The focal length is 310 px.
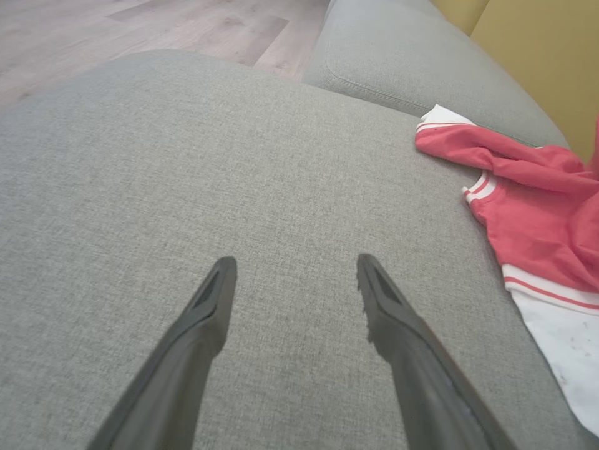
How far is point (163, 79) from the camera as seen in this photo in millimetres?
310

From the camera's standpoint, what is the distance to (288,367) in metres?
0.141

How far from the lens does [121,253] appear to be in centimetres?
16.0

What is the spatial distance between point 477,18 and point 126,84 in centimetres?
162.1

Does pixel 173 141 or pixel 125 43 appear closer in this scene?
pixel 173 141

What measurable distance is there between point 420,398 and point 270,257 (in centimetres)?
12.4

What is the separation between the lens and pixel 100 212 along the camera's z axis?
0.175m

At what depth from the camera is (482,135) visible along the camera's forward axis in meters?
0.286

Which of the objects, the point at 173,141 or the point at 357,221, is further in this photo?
the point at 173,141

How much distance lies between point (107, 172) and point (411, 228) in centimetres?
21.1

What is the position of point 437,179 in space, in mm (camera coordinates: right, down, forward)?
(122, -40, 272)

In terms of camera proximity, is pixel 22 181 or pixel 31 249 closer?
pixel 31 249

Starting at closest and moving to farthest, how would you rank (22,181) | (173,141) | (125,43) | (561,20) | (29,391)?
(29,391) → (22,181) → (173,141) → (561,20) → (125,43)

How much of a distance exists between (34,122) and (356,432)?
0.301 m

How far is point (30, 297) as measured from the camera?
136mm

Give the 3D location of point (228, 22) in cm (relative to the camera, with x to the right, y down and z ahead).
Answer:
(-40.3, -114.0, 173.6)

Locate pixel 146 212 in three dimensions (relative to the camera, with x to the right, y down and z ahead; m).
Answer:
(-0.091, -0.007, 0.181)

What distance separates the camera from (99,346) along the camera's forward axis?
13.0cm

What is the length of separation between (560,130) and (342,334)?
79.4 cm

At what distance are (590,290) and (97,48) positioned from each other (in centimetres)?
153.4

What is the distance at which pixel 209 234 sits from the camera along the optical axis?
17.9cm

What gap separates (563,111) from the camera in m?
0.709

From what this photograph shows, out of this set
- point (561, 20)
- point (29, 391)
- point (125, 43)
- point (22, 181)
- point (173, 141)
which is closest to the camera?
point (29, 391)
